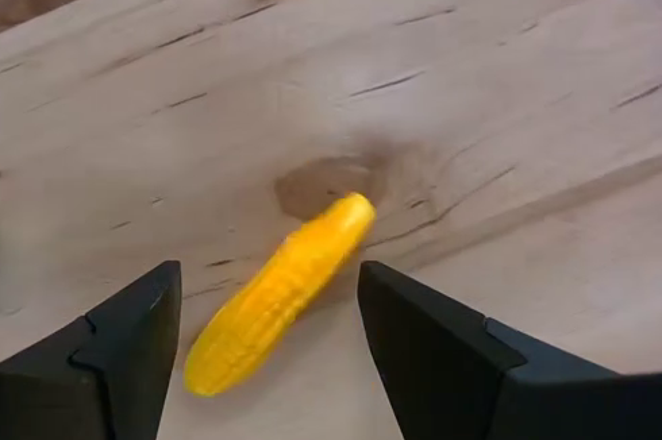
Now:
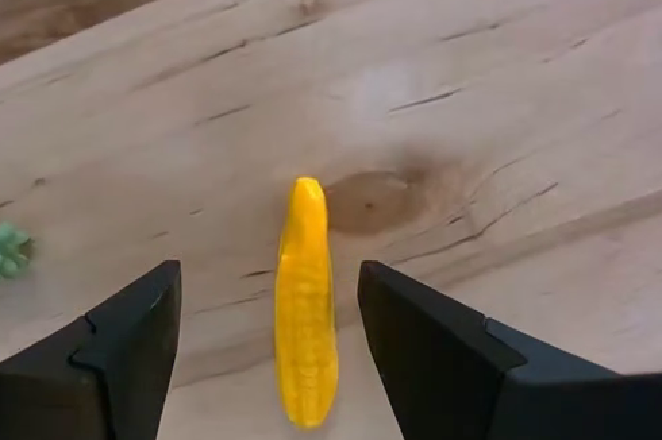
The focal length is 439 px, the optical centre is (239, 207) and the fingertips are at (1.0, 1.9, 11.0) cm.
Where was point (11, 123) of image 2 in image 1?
out of view
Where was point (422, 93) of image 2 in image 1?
[380, 78]
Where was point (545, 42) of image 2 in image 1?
[499, 24]
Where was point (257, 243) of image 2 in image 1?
[219, 232]
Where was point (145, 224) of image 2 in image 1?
[106, 215]
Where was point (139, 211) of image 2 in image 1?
[100, 202]
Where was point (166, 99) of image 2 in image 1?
[124, 87]
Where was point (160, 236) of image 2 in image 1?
[120, 227]
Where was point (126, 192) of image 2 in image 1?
[85, 183]
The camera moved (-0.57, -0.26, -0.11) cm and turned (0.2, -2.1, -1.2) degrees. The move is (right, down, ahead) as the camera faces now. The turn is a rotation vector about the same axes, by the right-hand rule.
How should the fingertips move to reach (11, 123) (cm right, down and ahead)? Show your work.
Match in image 1: out of view, so can't triangulate
Estimated depth ≈ 11.2 cm
Right of the camera = (x − centre x) × depth / focal length = (11 − 239) × 11.2 / 439 = -5.8 cm
Down from the camera = (y − centre y) × depth / focal length = (123 − 207) × 11.2 / 439 = -2.1 cm
From the fingertips = (right, down, depth) − fingertips = (-5.8, -2.1, 11.2) − (1.0, 1.9, 11.0) = (-6.8, -4.0, 0.2) cm
Between the fingers? no
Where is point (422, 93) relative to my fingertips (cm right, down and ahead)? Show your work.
Match in image 1: (380, 78)
Lens distortion: small
Corrected for the turn = (380, 78) rotated by (-0.2, 2.1, 1.2) degrees = (401, 81)
Shift in x = 401 − 422 = -21 px
Pixels from centre = 401 − 239 = 162 px
Depth = (focal length × move right − pixels from centre × move ahead) / shift = (439 × (-0.57) − 162 × (-0.11)) / (-21) = (-250.23 − (-17.82)) / (-21) = -232.41 / (-21) = 11.1 cm
Right of the camera = (x − centre x) × depth / focal length = (422 − 239) × 11.1 / 439 = 4.6 cm
Down from the camera = (y − centre y) × depth / focal length = (93 − 207) × 11.1 / 439 = -2.9 cm
From the fingertips = (right, down, depth) − fingertips = (4.6, -2.9, 11.1) − (1.0, 1.9, 11.0) = (3.6, -4.8, 0.1) cm
Between the fingers? no
